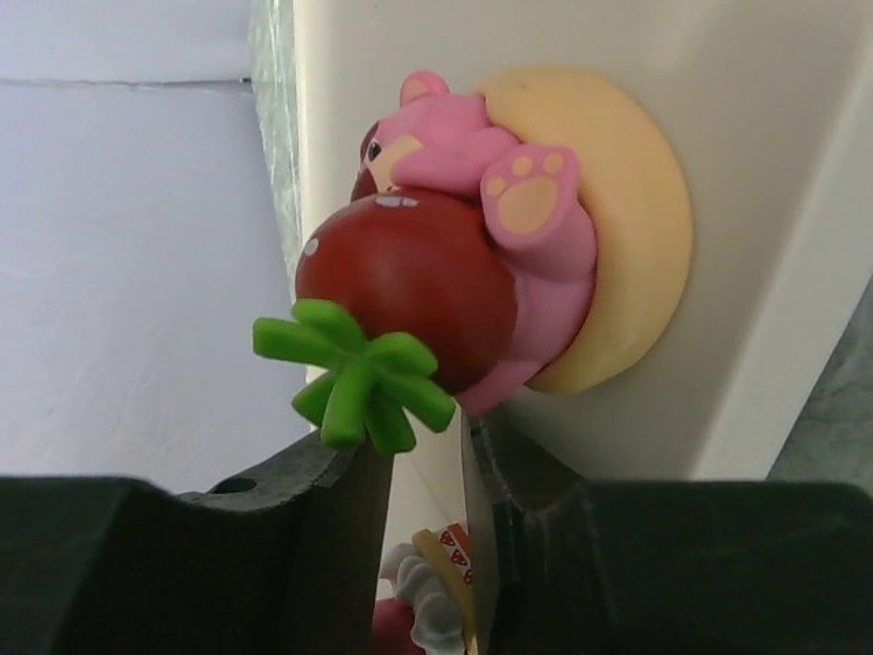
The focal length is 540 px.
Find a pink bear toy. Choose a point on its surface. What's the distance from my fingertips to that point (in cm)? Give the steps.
Where the fingertips would meet: pixel (427, 391), depth ≈ 14.9 cm
Pink bear toy: pixel (438, 143), depth ≈ 8.2 cm
Forward = object depth − fingertip depth = 8.2 − 14.9 = -6.7 cm
Right of the fingertips ≈ 0.4 cm
Down from the fingertips ≈ -4.6 cm
Distance = √(forward² + right² + down²) = √((-6.7)² + 0.4² + (-4.6)²) = 8.1 cm
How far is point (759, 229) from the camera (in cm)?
7.2
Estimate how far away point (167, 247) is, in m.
0.47
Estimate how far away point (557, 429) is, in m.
0.12
